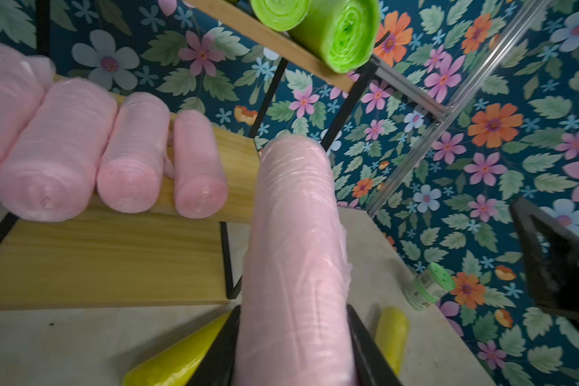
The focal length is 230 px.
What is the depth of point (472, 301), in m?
0.661
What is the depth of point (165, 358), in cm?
24.8
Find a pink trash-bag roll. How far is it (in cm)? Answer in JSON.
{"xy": [45, 179], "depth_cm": 14.6}
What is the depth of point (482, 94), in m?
0.688
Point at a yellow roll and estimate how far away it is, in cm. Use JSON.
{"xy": [164, 373], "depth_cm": 23.8}
